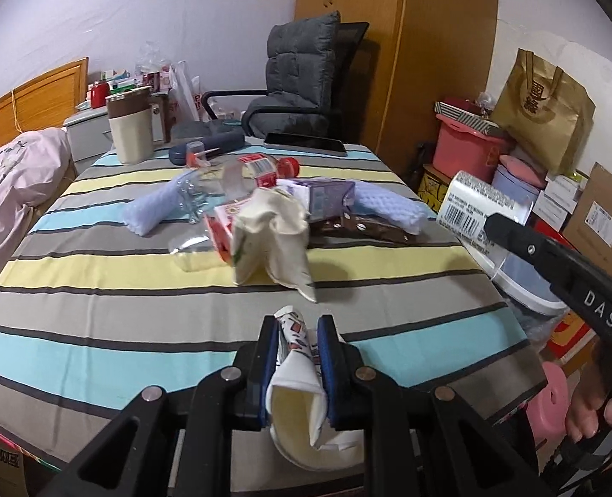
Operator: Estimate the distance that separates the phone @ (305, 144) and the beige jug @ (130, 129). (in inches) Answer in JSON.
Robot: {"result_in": 12.7}
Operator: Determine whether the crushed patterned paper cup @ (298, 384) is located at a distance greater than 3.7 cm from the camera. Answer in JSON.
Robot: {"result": true}
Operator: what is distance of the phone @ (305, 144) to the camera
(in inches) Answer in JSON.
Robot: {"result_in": 18.8}
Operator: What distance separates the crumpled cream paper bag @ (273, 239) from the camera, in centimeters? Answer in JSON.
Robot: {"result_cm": 14.3}
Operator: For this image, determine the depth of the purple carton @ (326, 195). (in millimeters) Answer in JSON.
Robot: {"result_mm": 250}
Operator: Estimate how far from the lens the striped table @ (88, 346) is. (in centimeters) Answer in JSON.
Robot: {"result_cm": 12.8}
